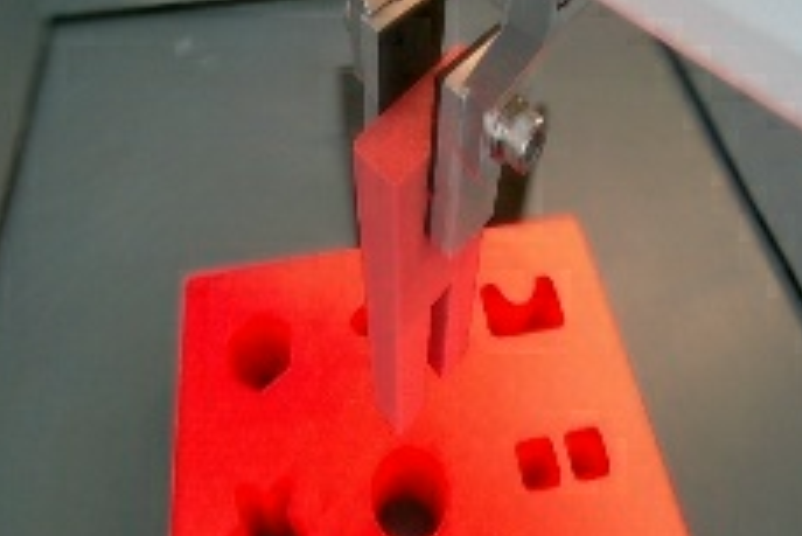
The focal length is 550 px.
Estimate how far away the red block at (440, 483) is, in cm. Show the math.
True size ~ 22.6 cm
Endpoints: (176, 483), (667, 483)
Size in the image = 667 - 176 = 491 px
Depth = focal length * true size / size in the image = 550 * 22.6 / 491 = 25.3 cm
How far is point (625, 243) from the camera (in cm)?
38.0
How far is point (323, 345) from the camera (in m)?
0.28
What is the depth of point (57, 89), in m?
0.45
